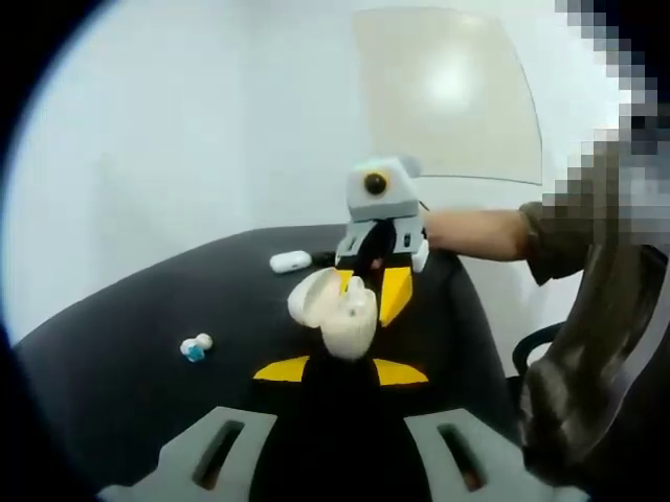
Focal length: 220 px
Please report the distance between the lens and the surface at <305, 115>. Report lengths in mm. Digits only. 636
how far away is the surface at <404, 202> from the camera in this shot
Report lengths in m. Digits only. 0.215
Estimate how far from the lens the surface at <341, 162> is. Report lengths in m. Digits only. 0.659
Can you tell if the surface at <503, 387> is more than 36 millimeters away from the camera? yes
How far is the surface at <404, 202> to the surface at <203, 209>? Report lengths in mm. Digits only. 637
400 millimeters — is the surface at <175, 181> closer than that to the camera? no
